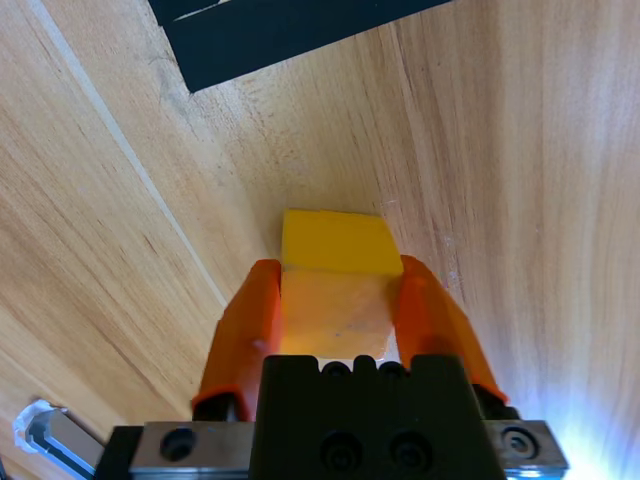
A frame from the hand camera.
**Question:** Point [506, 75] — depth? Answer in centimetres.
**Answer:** Somewhere near 12.8 centimetres.

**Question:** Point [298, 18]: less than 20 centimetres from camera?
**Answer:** yes

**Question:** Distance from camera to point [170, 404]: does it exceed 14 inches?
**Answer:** no

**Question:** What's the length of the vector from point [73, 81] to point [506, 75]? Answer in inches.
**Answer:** Close to 5.5 inches.

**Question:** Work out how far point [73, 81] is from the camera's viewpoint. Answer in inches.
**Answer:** 4.8 inches from the camera.

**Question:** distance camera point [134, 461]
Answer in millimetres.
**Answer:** That's 73 millimetres.

